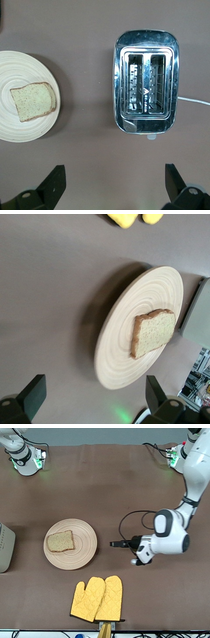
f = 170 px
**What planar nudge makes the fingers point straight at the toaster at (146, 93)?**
Relative to where the gripper currently aims, the toaster at (146, 93) lies 6.0 centimeters right and 6.1 centimeters up.

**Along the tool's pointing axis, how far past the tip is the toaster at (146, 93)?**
The along-axis distance from the fingertips to the toaster at (146, 93) works out to 25.0 centimeters.

